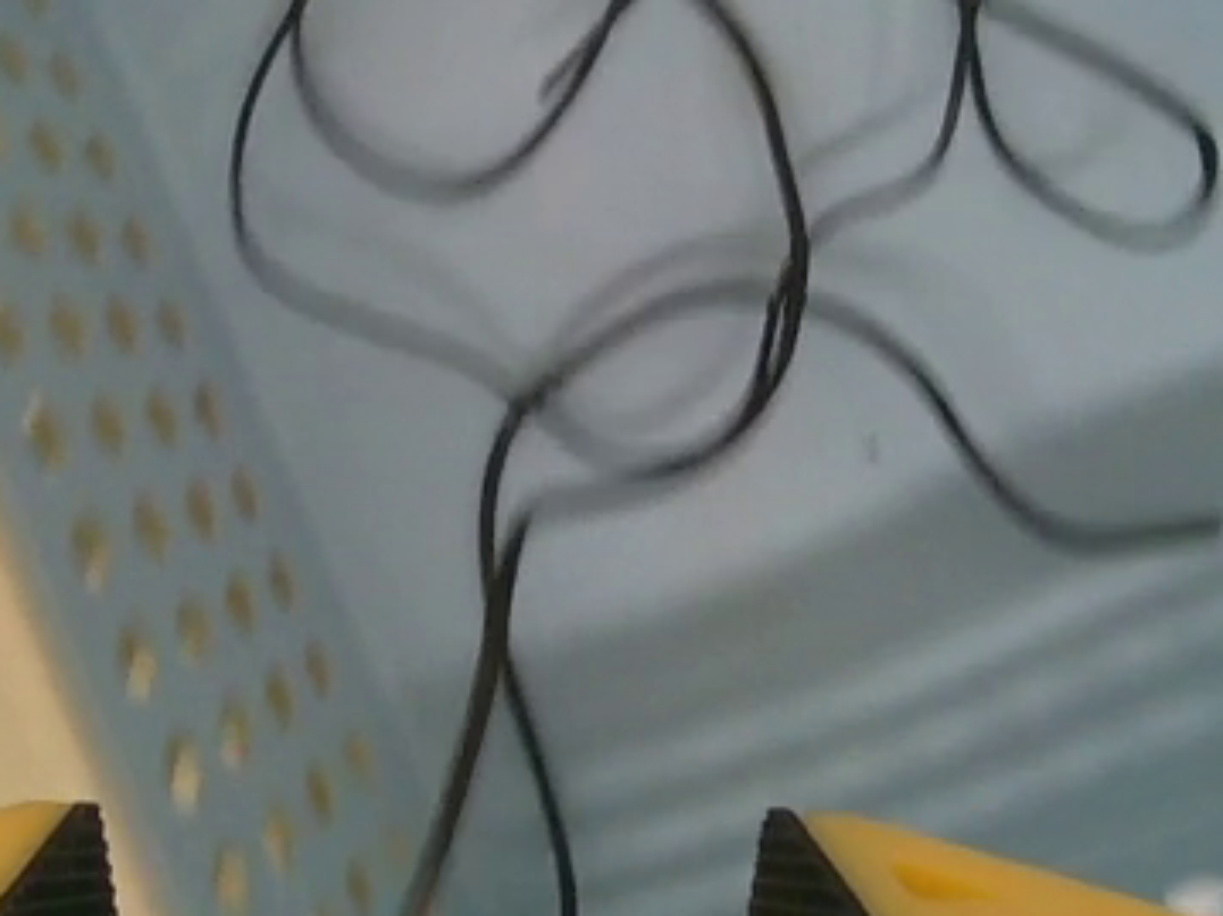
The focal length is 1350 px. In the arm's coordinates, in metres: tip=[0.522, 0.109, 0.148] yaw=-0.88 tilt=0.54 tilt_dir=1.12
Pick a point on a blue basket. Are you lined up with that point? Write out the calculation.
Blue basket: pixel (18, 212)
Going straight down, the gripper lands at: (630, 601)
Offset right in the picture ~ -0.077 m
Offset up in the picture ~ 0.059 m
Picture right, in the arm's axes = (cos(yaw), sin(yaw)) = (cos(-0.88), sin(-0.88)) = (0.637, -0.771)
Picture up, in the arm's axes = (-sin(yaw), cos(yaw)) = (0.771, 0.637)
Move = offset right * picture right + offset up * picture up = -0.077 * (0.637, -0.771) + 0.059 * (0.771, 0.637) = (-0.004, 0.097) m
New position = tip + move = (0.522, 0.109) + (-0.004, 0.097) = (0.518, 0.206) m
Distance to move = sqrt((-0.004)**2 + 0.097**2) = 0.097 m
Lined up (within 0.02 m)? 0.097 >= 0.02, so no
